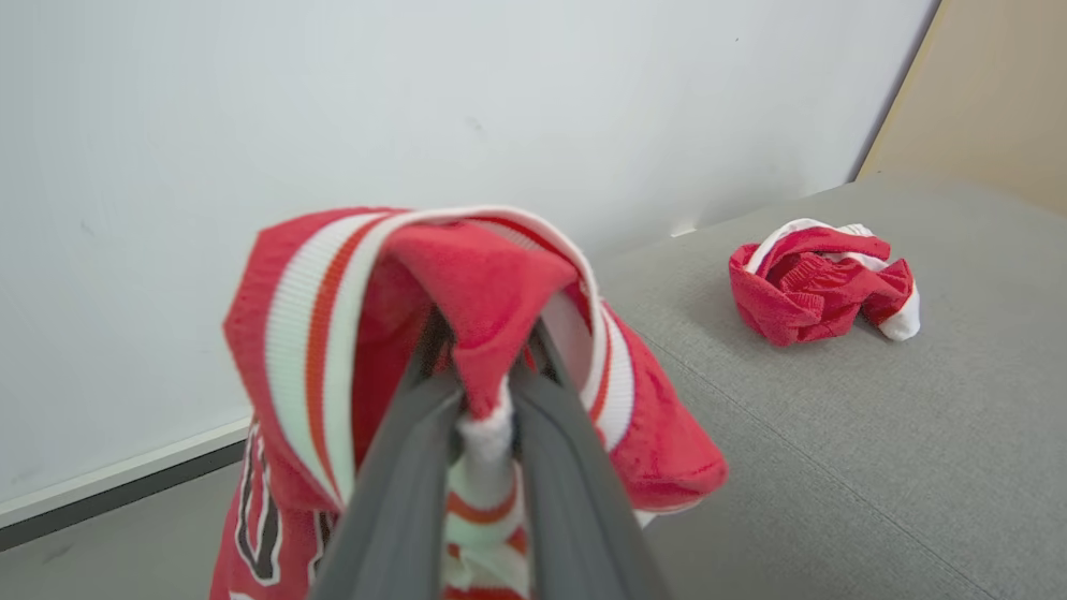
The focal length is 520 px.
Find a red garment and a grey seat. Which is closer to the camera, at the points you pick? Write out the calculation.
Red garment: at (812, 276), depth ~ 49.0 cm
Grey seat: at (936, 501), depth ~ 37.2 cm
Depths: 37.2 < 49.0
Closer to the camera: grey seat
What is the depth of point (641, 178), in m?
0.946
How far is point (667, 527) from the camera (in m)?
0.501
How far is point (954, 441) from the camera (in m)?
0.404
